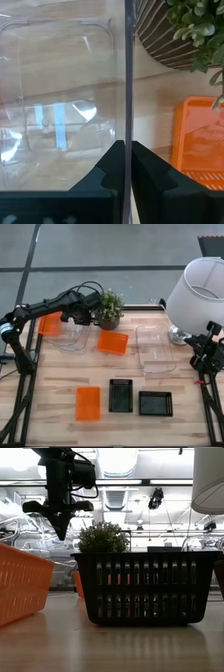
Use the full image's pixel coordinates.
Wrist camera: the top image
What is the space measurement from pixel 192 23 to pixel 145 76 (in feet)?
0.526

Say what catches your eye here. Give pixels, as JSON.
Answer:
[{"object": "clear wall", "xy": [127, 93]}]

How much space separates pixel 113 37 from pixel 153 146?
0.154 m

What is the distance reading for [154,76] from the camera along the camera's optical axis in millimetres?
268

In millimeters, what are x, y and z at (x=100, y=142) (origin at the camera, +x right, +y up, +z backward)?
(-16, -42, -273)

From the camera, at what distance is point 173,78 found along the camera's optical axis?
270 millimetres

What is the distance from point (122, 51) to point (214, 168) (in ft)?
0.686

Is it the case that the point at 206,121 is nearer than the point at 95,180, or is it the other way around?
the point at 95,180

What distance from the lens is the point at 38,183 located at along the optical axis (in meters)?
0.274

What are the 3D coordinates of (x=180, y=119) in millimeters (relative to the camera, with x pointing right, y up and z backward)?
(88, -10, -260)

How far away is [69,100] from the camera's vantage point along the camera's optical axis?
26.4 centimetres

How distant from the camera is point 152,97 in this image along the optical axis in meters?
0.271

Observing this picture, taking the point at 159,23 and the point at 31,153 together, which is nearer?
the point at 159,23

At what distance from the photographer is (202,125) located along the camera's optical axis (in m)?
0.280

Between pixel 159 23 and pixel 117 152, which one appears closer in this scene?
pixel 117 152

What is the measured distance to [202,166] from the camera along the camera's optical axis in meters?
0.287

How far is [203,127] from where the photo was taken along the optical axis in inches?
11.04

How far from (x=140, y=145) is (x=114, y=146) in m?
0.012
